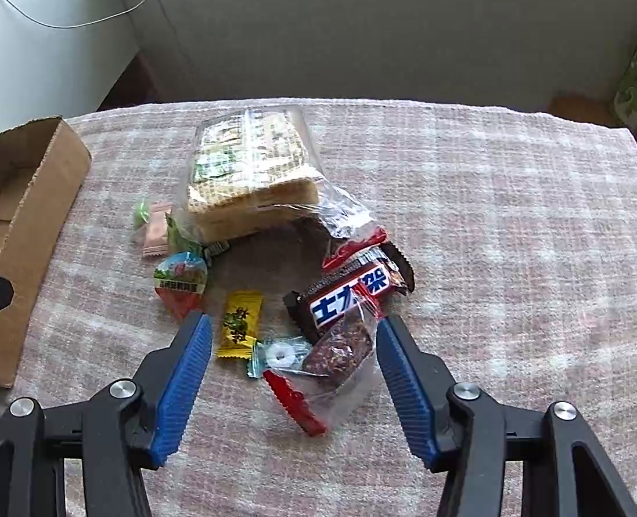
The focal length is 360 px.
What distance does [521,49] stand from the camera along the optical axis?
541 millimetres

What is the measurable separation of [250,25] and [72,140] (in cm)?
47.2

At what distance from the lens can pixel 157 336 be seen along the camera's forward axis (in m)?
0.23

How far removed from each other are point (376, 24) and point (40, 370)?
2.352ft

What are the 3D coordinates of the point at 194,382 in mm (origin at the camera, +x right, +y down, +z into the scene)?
(-35, 36, 95)

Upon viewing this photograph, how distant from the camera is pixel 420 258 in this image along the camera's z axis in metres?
0.24

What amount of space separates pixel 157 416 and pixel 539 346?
0.741 ft

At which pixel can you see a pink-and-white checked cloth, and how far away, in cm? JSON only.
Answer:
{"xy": [492, 222], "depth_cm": 24.2}

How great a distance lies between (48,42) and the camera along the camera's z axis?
388 mm

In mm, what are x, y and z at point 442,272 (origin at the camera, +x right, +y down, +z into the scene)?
(83, 10, 231)

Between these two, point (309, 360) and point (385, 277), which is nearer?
point (309, 360)

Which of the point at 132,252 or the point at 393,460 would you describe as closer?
the point at 393,460

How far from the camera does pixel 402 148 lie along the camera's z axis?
0.28 meters

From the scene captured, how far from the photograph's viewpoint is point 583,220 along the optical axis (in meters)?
0.23

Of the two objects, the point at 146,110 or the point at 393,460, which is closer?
the point at 393,460

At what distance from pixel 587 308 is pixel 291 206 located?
223 millimetres

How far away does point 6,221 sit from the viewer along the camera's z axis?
28.9 centimetres

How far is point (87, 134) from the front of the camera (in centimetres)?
33.3
